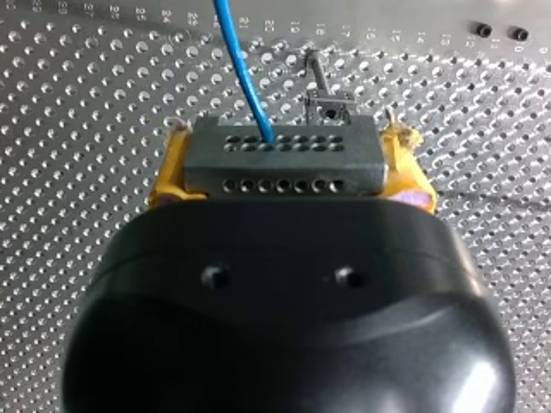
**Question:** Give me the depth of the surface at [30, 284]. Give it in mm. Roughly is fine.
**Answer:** 535 mm.

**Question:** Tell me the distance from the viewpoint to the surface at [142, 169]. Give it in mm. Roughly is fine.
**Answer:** 469 mm.

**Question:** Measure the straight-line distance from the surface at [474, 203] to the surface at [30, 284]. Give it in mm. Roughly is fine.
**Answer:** 454 mm.

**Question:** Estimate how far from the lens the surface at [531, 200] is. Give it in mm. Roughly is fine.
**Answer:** 491 mm.

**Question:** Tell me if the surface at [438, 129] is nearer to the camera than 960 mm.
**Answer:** Yes.

